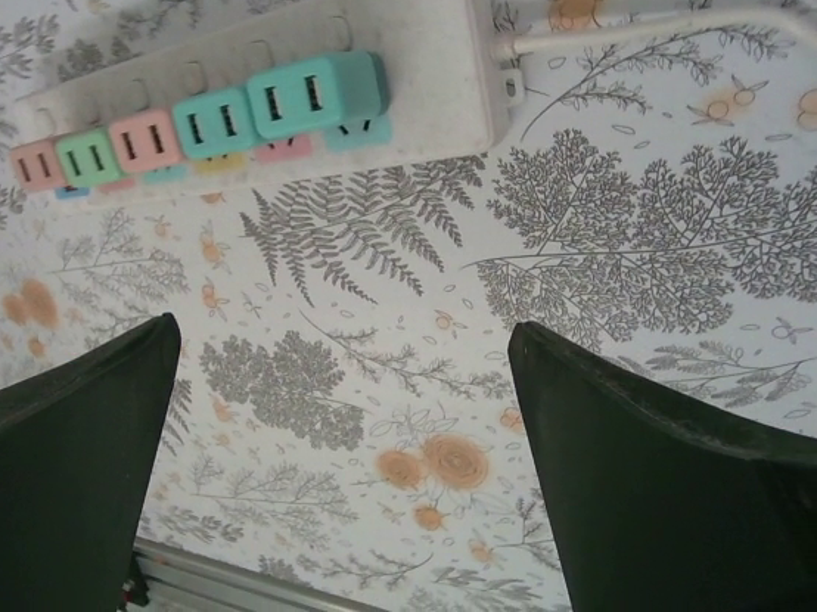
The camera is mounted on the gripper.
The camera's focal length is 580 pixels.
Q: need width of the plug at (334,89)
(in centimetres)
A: Side to side, the width of the plug at (334,89) is about 2.4 cm.
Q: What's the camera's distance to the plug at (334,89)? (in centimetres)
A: The range from the camera to the plug at (334,89) is 20.7 cm.
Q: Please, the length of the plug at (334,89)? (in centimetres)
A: From one end to the other, the plug at (334,89) is roughly 5.5 cm.
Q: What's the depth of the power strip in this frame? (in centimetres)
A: In this image, the depth of the power strip is roughly 22.7 cm.
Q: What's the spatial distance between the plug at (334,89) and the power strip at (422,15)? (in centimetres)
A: The Euclidean distance from the plug at (334,89) to the power strip at (422,15) measures 5.3 cm.
